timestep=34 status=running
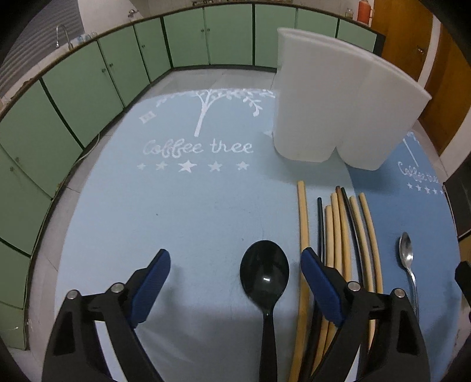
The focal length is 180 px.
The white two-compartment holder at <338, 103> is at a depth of 0.106 m.
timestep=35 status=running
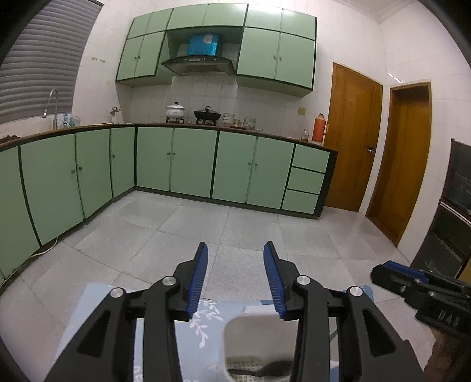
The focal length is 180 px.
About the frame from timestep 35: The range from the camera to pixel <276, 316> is 0.137 m.
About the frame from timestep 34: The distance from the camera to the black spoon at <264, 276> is 0.106 m.
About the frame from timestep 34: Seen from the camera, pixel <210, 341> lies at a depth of 0.097 m.
